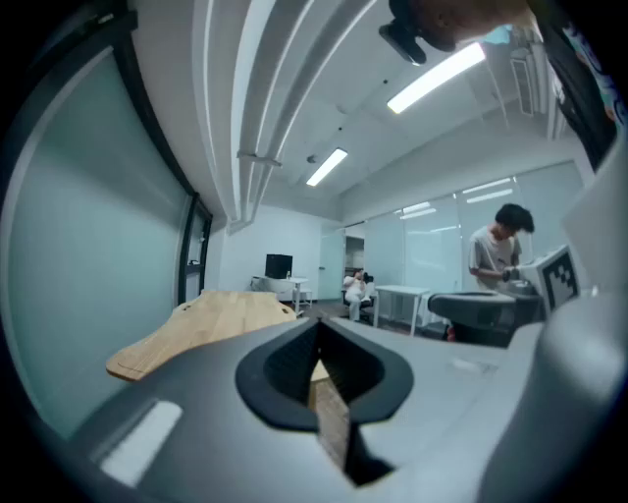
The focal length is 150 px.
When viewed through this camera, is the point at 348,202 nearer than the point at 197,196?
No

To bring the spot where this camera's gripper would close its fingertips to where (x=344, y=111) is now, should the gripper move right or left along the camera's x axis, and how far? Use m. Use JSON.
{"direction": "right", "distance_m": 0.409}

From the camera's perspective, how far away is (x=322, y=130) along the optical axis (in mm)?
2369

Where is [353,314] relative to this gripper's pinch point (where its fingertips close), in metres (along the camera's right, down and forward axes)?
(0.697, 1.210, 2.482)

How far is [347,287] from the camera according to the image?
118.22 inches

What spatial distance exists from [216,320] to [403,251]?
3.450 meters

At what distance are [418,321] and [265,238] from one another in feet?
12.801

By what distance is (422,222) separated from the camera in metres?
2.697

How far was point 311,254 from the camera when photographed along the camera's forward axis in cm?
434.9

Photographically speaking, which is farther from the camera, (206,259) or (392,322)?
(392,322)

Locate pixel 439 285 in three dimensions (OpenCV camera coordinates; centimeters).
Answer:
(223.7, 68.8, 219.7)

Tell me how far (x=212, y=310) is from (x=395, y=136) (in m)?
3.851

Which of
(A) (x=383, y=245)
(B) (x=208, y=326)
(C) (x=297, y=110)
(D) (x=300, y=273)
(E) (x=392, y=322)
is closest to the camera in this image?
(B) (x=208, y=326)

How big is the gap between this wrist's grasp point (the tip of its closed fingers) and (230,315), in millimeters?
960

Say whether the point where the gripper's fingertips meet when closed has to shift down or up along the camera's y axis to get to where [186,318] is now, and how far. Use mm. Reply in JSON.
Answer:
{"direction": "down", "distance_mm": 340}

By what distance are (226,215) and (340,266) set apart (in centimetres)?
359.2

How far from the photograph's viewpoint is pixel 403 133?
7.346 feet

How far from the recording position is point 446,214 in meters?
2.244

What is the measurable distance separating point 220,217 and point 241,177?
4.144ft

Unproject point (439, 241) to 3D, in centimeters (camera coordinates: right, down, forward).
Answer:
(233.8, -12.4, 234.1)

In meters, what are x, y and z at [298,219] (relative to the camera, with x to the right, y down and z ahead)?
(-0.513, -0.832, 4.290)

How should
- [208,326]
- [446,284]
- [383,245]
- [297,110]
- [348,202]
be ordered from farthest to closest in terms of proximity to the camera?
[348,202], [383,245], [446,284], [297,110], [208,326]

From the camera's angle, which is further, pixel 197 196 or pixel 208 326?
pixel 197 196

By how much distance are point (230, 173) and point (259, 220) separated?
2397mm

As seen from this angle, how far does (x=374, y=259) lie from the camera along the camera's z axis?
12.288ft

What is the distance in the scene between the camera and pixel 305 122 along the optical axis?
85.53 inches

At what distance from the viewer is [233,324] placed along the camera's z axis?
69.3 cm
